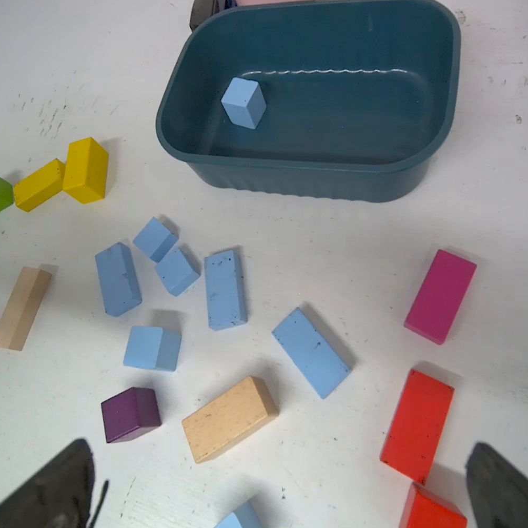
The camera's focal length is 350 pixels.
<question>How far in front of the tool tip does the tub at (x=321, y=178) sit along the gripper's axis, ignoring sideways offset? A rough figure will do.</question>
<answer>0.21 metres</answer>
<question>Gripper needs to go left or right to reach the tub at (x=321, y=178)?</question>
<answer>right</answer>
